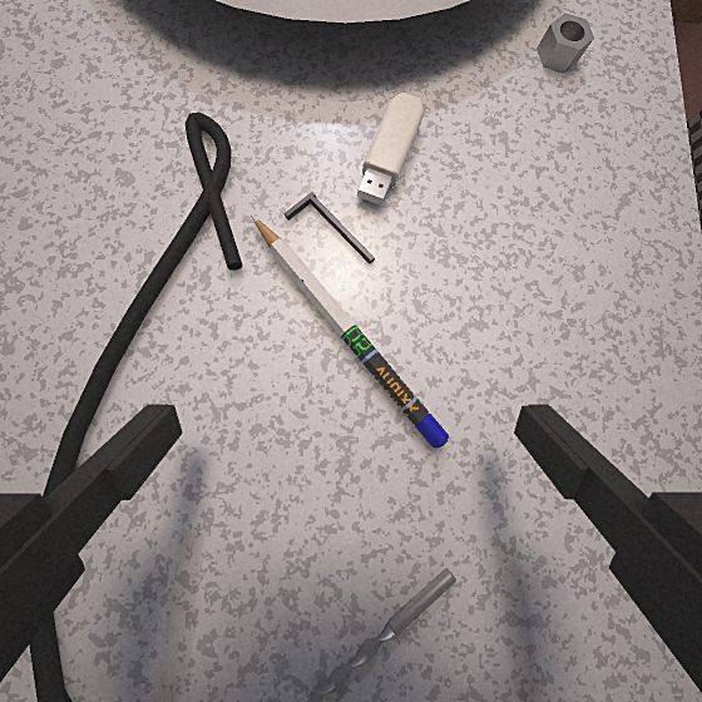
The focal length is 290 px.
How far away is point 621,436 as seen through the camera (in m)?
0.12

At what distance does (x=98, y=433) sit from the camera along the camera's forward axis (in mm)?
111

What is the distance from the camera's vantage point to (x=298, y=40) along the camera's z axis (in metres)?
0.14

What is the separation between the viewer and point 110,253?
0.12 meters

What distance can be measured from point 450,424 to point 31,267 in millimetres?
184

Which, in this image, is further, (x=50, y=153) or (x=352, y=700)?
(x=50, y=153)

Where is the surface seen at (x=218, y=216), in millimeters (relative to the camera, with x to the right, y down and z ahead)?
(-55, -56, 121)

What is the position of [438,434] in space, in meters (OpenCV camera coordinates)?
(0.033, 0.031, 0.108)

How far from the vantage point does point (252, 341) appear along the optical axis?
11.9 centimetres

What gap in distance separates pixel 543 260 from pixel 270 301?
0.12 meters

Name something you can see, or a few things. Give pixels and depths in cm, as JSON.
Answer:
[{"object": "pencil", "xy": [355, 339], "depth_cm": 11.3}, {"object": "nut", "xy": [562, 49], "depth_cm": 14.0}, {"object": "hex key", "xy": [331, 221], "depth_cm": 12.6}, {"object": "plug", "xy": [390, 147], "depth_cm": 12.6}]

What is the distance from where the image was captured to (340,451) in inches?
4.47

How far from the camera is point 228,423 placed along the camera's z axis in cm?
11.3

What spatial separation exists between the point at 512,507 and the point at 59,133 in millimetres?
251

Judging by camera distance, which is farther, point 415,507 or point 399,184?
point 399,184

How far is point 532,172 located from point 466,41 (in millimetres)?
79

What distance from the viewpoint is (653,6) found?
158mm

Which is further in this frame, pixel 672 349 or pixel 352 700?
pixel 672 349
